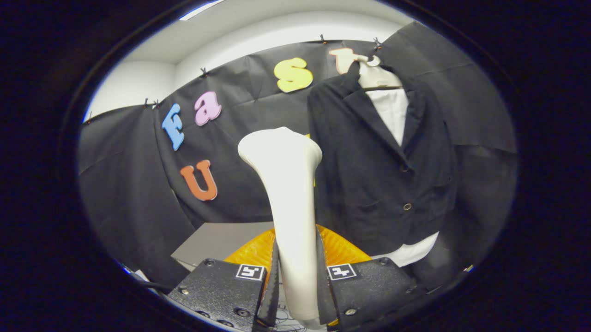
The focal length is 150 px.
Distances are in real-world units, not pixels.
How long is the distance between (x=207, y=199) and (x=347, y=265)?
93.7 cm

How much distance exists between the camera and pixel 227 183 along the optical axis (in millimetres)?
739

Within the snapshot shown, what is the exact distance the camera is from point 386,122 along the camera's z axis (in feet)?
0.967

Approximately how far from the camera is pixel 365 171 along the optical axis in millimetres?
336

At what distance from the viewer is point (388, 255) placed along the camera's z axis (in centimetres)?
35.2

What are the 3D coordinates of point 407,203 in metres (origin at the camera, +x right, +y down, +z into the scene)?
(0.295, 0.112, 0.317)

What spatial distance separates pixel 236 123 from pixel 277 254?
0.715m

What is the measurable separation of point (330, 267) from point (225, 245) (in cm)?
52.2

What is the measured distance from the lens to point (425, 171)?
0.290 m

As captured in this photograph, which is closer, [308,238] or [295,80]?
[308,238]

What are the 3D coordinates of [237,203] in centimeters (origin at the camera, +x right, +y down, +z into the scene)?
(-35.3, 23.4, 77.2)

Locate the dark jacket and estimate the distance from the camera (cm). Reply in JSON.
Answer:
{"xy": [378, 161], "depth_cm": 31.8}

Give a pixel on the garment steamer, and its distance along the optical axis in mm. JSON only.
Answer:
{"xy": [289, 203], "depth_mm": 112}

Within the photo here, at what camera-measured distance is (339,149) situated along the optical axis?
0.351 m

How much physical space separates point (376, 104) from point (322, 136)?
17.0 cm

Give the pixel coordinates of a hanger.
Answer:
(376, 76)

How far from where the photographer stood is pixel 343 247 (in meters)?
0.091

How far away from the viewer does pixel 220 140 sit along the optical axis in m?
0.677

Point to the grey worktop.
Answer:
(217, 240)

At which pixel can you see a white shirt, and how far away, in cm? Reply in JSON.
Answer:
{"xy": [392, 110], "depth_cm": 28.3}

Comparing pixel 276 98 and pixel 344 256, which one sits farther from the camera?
pixel 276 98
